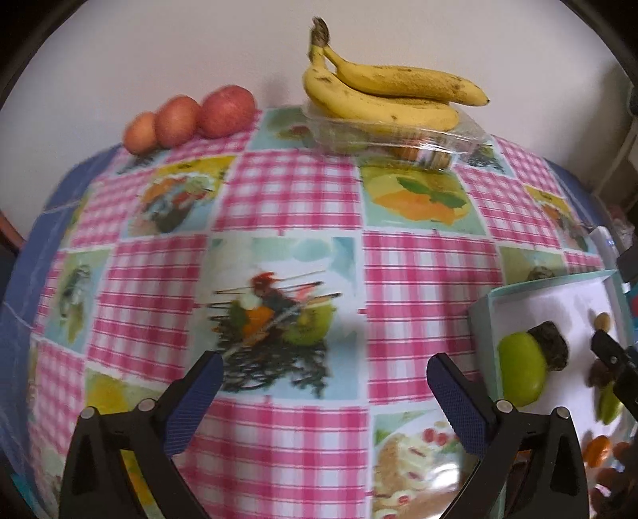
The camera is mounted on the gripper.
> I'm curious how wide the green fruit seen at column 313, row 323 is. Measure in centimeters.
Just about 2.1 cm.
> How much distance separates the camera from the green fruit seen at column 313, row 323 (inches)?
I'd estimate 6.2 in.
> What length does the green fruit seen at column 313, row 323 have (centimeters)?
3.4 cm or so.
